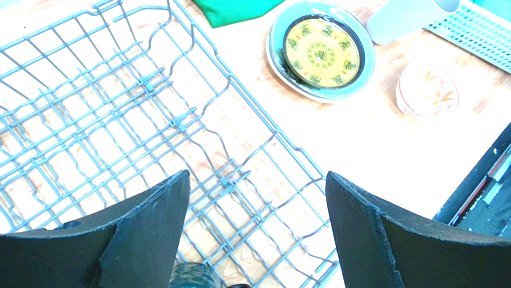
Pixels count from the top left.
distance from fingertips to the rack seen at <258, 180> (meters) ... 0.258
